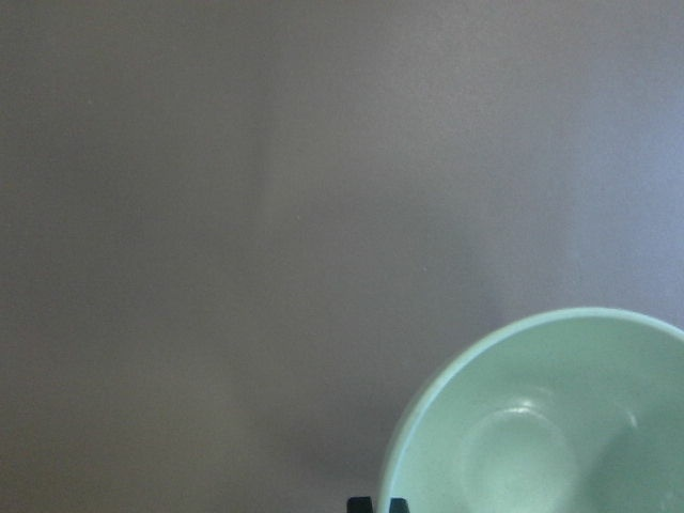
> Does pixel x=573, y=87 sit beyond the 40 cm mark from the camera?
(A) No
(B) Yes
A
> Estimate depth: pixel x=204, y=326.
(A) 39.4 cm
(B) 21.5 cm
B
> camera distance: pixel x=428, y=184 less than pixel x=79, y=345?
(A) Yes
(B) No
B
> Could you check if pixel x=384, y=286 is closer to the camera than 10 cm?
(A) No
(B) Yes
A
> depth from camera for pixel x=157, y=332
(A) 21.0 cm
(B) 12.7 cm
A
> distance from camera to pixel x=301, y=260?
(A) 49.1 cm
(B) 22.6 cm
B
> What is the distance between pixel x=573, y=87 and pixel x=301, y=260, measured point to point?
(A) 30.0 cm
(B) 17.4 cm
B
